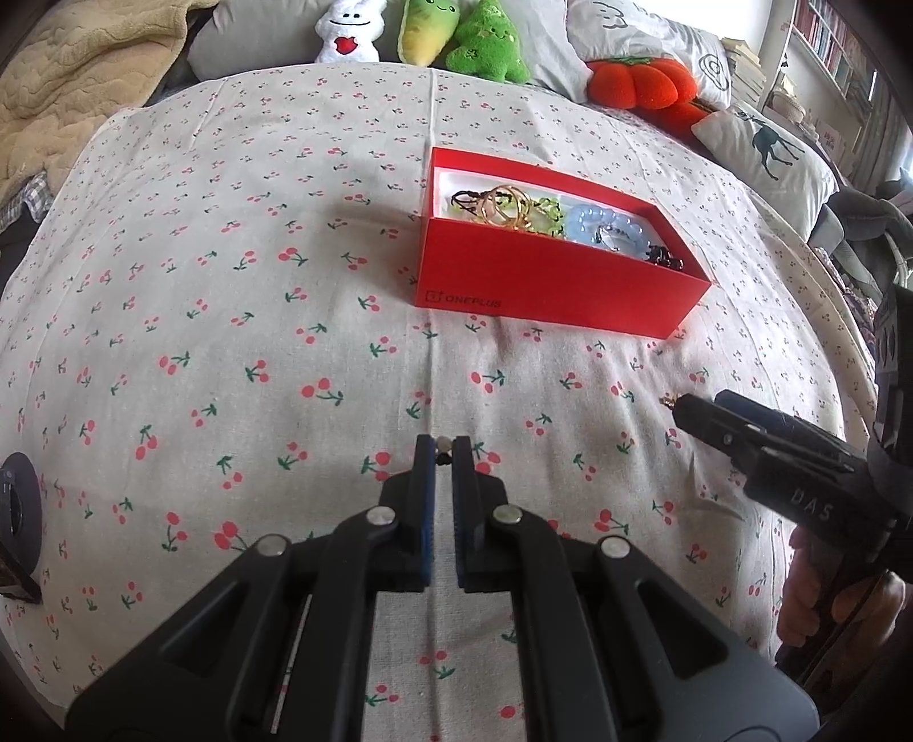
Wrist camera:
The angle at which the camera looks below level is 57 deg.
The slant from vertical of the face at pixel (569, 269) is 4 deg.
